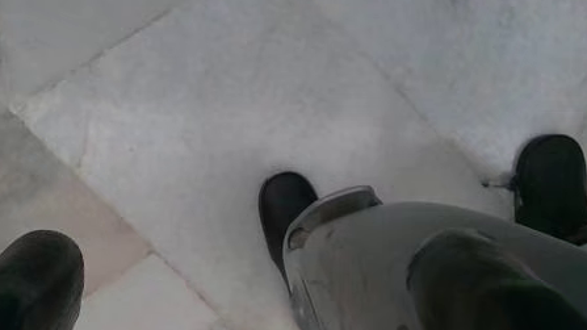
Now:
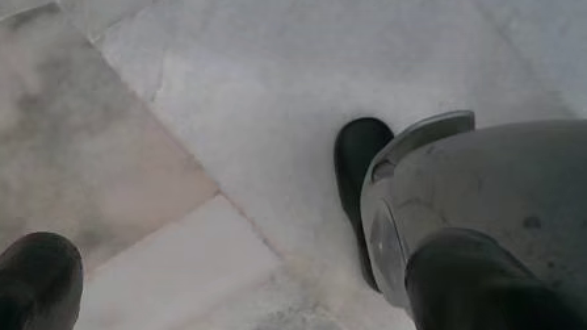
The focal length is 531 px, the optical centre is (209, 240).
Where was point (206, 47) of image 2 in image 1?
[129, 113]
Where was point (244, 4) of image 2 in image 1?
[163, 71]
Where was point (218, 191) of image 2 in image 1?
[151, 250]
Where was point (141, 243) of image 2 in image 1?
hidden
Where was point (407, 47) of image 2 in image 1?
[317, 106]
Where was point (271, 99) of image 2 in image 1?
[195, 159]
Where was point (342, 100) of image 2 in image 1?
[262, 157]
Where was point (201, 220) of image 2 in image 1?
[136, 280]
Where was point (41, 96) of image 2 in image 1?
out of view
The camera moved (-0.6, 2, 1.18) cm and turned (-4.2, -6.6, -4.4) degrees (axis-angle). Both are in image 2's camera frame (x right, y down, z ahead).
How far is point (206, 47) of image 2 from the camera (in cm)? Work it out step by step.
In image 1: (129, 113)
Lens distortion: small
Without the rotation = (129, 113) rotated by (4.2, 6.6, 4.4) degrees = (201, 69)
Shift in y = 69 - 47 = 22 px
Pixels from centre = 69 - 240 = -171 px
Depth = (focal length · move down - pixels from centre · move ahead) / shift = (531 · 2 - (-171) · 1.18) / 22 = (1062 - (-201.78)) / 22 = 1263.78 / 22 = 57.4 cm
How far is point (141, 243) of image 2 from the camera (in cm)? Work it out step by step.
In image 1: hidden, so can't triangulate
Estimated depth ≈ 62.4 cm
